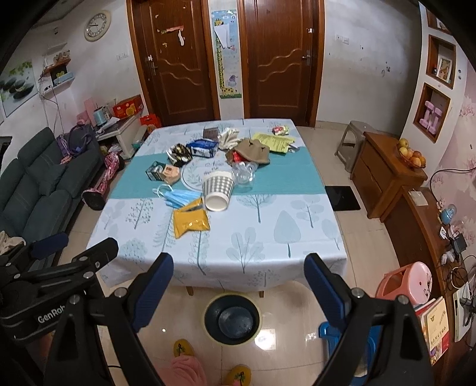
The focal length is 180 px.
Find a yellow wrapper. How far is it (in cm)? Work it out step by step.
Pixel: (187, 220)
Endpoints: (173, 222), (206, 213)
Size in the image = sqrt((206 - 173)^2 + (222 - 213)^2) = 34 px
True size: about 7.8 cm
Distance from the camera = focal length * true size / size in the image = 180 * 7.8 / 34 = 41.3 cm
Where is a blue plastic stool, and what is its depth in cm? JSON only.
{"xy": [327, 332], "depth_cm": 64.8}
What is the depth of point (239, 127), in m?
0.70
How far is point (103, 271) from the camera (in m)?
0.42
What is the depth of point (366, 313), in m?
0.06
